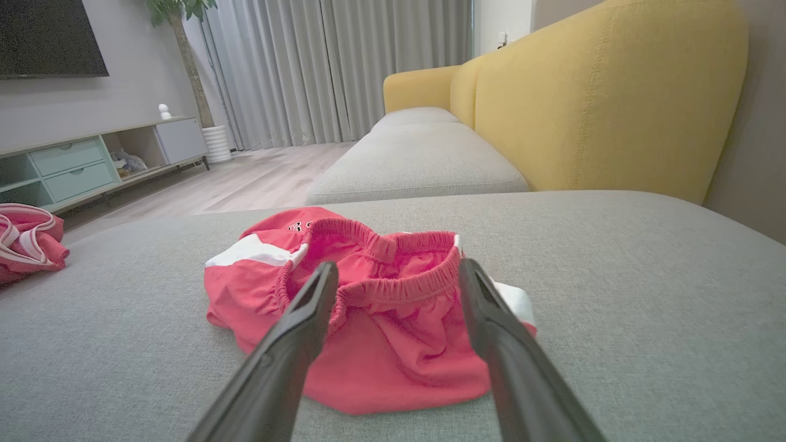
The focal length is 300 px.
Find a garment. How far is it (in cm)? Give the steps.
Pixel: (396, 364)
Endpoints: (338, 215), (353, 413)
Size in pixels = √((353 - 338)² + (413 - 215)²) = 199 px
True size ≈ 13.3 cm
Distance from the camera = focal length × true size / size in pixels = 300 × 13.3 / 199 = 20.1 cm
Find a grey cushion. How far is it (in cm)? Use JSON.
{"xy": [653, 280], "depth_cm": 26.1}
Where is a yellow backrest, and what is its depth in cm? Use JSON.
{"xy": [607, 96], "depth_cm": 53.8}
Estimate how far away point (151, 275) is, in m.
0.344
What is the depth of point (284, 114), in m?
3.672
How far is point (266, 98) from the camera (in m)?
3.598
